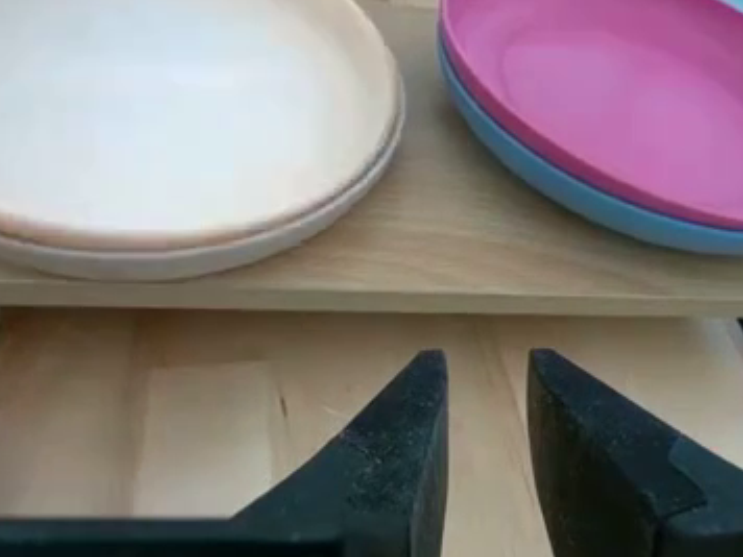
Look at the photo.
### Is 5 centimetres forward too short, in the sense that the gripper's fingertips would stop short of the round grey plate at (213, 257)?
Yes.

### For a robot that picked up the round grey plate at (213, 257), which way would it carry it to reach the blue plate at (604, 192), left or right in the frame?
right

